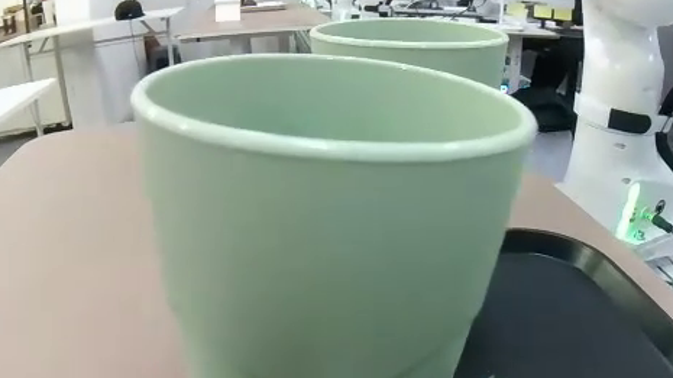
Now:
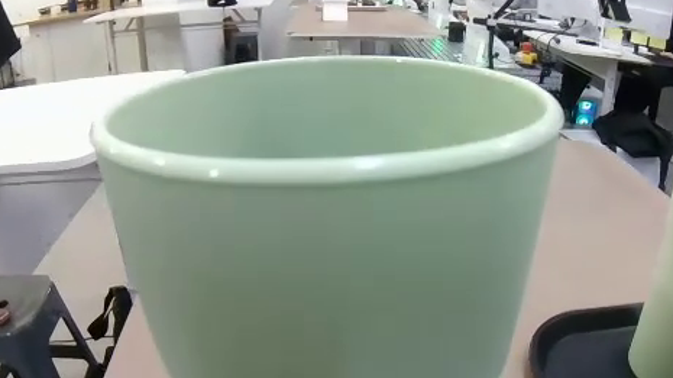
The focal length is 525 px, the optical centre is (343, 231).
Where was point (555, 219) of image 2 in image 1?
hidden
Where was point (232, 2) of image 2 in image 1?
[139, 14]
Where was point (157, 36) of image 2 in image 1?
[71, 55]
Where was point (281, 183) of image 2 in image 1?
moved
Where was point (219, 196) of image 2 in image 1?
moved
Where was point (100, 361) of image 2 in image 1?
hidden
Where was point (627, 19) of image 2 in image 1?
out of view
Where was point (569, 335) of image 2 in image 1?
hidden
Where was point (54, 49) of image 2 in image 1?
out of view
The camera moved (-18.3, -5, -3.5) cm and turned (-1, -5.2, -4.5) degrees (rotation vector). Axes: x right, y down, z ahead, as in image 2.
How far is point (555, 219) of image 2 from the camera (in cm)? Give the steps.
Match in image 1: hidden, so can't triangulate
Depth by eye: about 53.0 cm
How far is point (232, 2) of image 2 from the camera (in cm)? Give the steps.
Match in image 1: (139, 14)
Lens distortion: too large to triangulate
Depth by eye: about 279.5 cm
